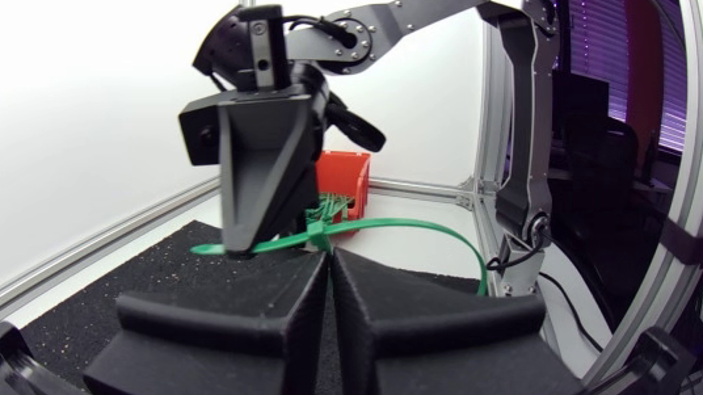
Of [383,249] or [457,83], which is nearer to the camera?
[383,249]

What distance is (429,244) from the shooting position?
1.897 feet

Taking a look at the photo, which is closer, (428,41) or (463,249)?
(463,249)

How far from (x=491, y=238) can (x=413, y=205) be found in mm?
260

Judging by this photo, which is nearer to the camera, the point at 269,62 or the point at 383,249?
the point at 269,62

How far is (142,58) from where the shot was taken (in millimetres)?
486

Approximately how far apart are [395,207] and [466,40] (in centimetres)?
47.8

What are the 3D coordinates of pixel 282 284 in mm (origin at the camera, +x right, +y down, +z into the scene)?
(-15, 20, 63)

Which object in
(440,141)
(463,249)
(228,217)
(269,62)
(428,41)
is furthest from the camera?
(440,141)

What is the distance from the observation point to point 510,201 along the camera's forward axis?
0.373 meters

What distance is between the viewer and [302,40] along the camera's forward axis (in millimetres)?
231

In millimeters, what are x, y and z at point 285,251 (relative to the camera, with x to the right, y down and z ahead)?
(-116, 97, 514)

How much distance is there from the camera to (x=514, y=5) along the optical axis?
274 mm

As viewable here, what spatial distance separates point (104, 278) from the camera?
0.357 metres

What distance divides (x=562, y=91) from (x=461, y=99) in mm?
1274

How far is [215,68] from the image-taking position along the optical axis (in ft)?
0.678

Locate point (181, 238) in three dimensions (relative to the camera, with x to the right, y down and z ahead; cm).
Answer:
(-33.4, 8.7, 51.9)

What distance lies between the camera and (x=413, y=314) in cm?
4.4

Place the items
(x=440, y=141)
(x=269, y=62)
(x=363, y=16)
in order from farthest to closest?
(x=440, y=141), (x=363, y=16), (x=269, y=62)

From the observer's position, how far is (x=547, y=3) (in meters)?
0.273

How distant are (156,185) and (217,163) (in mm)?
554

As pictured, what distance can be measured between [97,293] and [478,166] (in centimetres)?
86.5

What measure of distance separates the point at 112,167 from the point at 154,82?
0.222 metres
